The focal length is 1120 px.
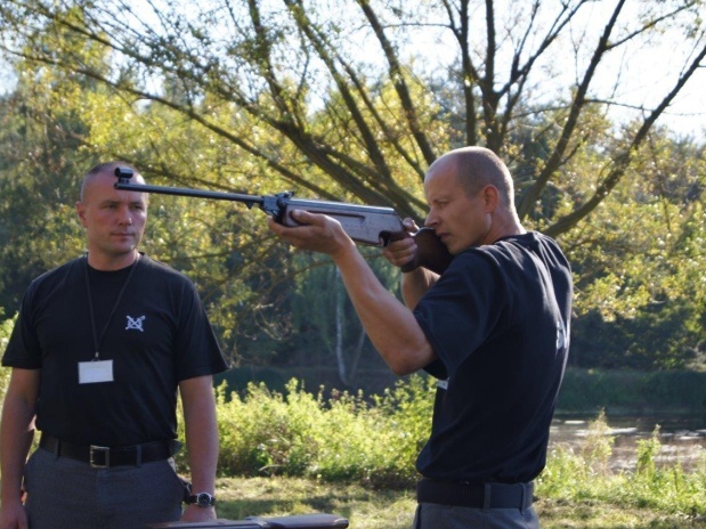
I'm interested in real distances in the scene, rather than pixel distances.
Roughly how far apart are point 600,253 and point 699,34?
109 inches

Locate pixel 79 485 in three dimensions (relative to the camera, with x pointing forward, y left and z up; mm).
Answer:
(3802, 933, -752)

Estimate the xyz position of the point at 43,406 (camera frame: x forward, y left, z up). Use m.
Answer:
(3.92, 1.09, -0.50)

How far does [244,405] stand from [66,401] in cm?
1015

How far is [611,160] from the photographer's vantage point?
11.4 meters

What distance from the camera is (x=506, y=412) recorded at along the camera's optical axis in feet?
9.65

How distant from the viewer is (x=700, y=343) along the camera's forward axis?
128 ft

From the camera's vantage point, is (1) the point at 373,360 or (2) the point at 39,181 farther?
(1) the point at 373,360

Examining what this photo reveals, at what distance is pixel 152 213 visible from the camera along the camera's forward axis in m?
13.2

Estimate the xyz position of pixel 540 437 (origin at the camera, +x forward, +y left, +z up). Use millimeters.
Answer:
(3082, -515, -476)

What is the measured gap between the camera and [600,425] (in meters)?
13.4

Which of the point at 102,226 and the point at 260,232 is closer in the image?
the point at 102,226

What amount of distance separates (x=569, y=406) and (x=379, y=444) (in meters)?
26.6

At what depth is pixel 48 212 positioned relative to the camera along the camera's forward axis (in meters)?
14.3

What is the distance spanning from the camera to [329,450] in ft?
40.5

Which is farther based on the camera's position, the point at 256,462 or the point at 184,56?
the point at 256,462

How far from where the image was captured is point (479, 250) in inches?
113

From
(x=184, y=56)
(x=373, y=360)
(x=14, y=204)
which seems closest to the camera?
(x=184, y=56)

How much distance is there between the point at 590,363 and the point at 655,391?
477cm

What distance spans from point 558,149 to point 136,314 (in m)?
8.13

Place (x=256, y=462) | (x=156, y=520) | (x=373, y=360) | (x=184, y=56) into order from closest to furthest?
(x=156, y=520)
(x=184, y=56)
(x=256, y=462)
(x=373, y=360)

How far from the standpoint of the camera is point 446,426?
9.78 feet

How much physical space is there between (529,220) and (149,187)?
9400mm
